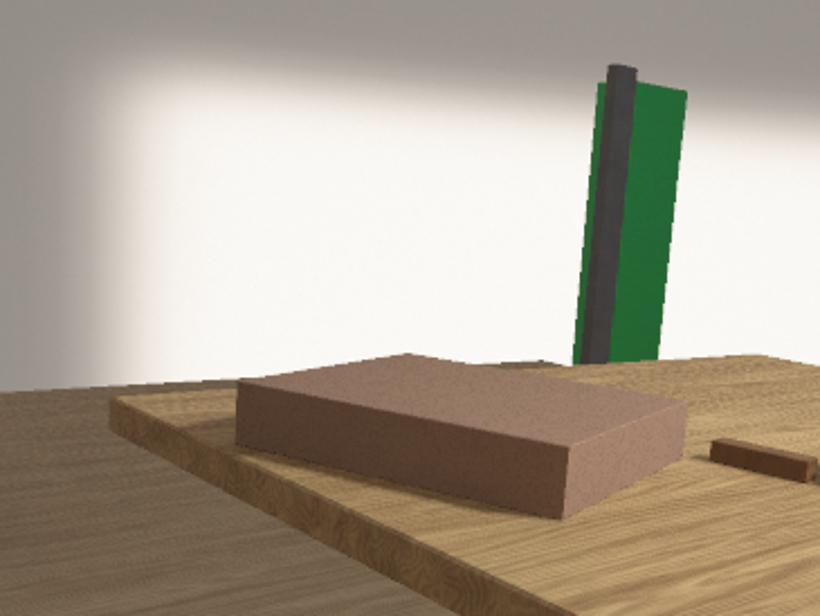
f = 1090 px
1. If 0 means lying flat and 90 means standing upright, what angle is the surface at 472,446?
90°
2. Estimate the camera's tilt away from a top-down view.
84°
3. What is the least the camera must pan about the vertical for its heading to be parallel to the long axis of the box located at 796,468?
48°
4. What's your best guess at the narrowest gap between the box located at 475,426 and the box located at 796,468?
2.1 cm
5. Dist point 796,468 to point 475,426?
26.1 cm
